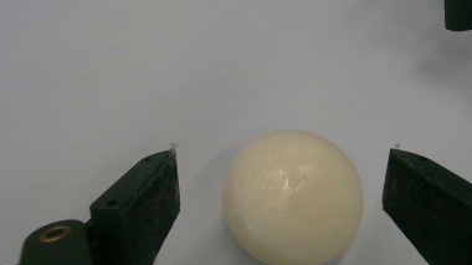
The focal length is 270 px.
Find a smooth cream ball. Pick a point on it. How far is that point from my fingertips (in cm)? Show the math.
Where the fingertips would meet: pixel (276, 167), depth ≈ 11.4 cm
Smooth cream ball: pixel (292, 194), depth ≈ 12.1 cm
Ahead = object depth − fingertip depth = 12.1 − 11.4 = 0.7 cm
Right of the fingertips ≈ 0.8 cm
Down from the fingertips ≈ 1.3 cm
Total distance = √(ahead² + right² + down²) = √(0.7² + 0.8² + 1.3²) = 1.7 cm
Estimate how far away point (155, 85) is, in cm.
19.6
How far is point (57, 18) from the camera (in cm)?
23.3
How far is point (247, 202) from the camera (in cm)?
12.1
